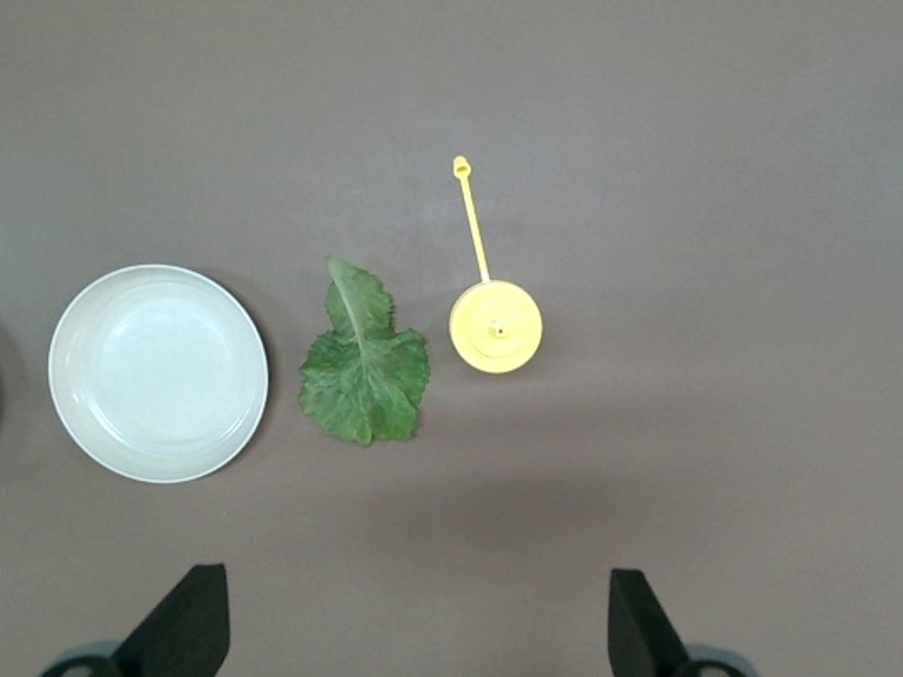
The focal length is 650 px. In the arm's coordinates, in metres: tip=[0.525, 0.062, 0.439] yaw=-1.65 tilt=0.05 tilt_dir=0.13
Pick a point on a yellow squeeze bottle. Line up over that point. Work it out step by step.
Yellow squeeze bottle: pixel (498, 324)
Spot straight below the gripper: (457, 382)
Error right in the image ≈ 0.032 m
Error up in the image ≈ 0.058 m
Image right, in the arm's axes = (cos(yaw), sin(yaw)) = (cos(-1.65), sin(-1.65)) = (-0.079, -0.997)
Image up, in the arm's axes = (-sin(yaw), cos(yaw)) = (0.997, -0.079)
Move = error right × image right + error up × image up = 0.032 × (-0.079, -0.997) + 0.058 × (0.997, -0.079) = (0.055, -0.036) m
Goal = tip + move = (0.525, 0.062) + (0.055, -0.036) = (0.580, 0.026) m
Distance to move = √(0.055² + (-0.036)²) = 0.066 m
Lined up before the move (within 0.02 m)? 0.066 ≥ 0.02, so no
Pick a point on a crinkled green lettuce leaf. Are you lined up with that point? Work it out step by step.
Crinkled green lettuce leaf: pixel (366, 372)
Spot straight below the gripper: (457, 382)
Error right in the image ≈ -0.082 m
Error up in the image ≈ 0.013 m
Image right, in the arm's axes = (cos(yaw), sin(yaw)) = (cos(-1.65), sin(-1.65)) = (-0.079, -0.997)
Image up, in the arm's axes = (-sin(yaw), cos(yaw)) = (0.997, -0.079)
Move = error right × image right + error up × image up = -0.082 × (-0.079, -0.997) + 0.013 × (0.997, -0.079) = (0.019, 0.081) m
Goal = tip + move = (0.525, 0.062) + (0.019, 0.081) = (0.544, 0.143) m
Distance to move = √(0.019² + 0.081²) = 0.083 m
Lined up (within 0.02 m)? 0.083 ≥ 0.02, so no
